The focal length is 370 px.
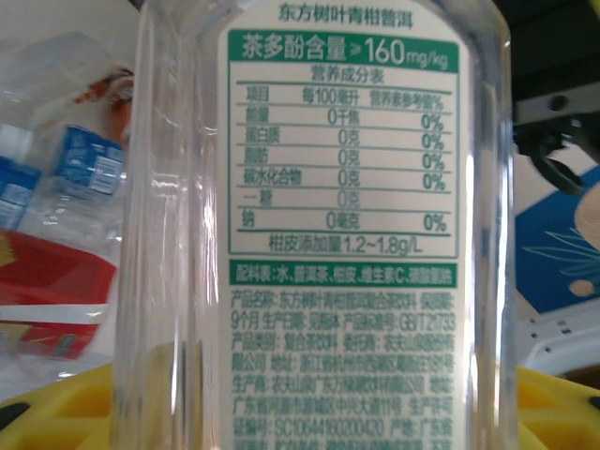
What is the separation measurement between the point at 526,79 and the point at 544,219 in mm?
561

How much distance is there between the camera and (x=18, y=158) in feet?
0.946

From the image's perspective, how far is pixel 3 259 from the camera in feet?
0.706

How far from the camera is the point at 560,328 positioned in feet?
1.251

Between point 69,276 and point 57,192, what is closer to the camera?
point 69,276

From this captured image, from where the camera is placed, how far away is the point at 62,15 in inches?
19.15

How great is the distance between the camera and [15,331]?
21.5 cm

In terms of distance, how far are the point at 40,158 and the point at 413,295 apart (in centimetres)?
34.0

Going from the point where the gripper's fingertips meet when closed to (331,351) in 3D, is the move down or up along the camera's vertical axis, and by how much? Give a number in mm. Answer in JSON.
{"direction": "up", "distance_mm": 18}

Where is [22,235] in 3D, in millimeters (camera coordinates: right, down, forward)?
(-178, 7, 233)

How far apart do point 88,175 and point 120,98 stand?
13.3 centimetres

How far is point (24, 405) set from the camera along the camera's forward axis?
62mm

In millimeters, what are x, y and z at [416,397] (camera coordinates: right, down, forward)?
(16, 23, 49)

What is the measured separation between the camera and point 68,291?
22.9cm

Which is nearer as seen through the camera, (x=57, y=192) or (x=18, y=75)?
(x=57, y=192)

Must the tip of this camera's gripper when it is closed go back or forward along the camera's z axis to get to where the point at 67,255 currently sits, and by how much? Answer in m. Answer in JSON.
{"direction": "forward", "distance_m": 0.148}

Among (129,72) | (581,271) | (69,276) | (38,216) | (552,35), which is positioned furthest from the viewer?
(581,271)

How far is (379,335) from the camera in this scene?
50mm

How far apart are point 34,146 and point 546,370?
52.7cm

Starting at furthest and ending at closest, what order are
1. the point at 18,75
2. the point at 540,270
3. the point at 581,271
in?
the point at 540,270, the point at 581,271, the point at 18,75

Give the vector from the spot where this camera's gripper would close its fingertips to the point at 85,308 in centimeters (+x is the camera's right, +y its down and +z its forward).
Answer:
(-13.7, 1.8, 13.7)

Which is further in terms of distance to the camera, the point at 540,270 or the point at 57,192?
the point at 540,270

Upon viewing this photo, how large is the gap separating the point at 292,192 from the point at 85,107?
16.31 inches

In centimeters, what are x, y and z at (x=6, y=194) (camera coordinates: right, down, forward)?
(-19.6, -2.0, 24.3)

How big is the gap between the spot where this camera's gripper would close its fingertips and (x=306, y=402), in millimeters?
47

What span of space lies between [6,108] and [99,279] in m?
0.177

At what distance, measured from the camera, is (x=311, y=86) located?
5.1 centimetres
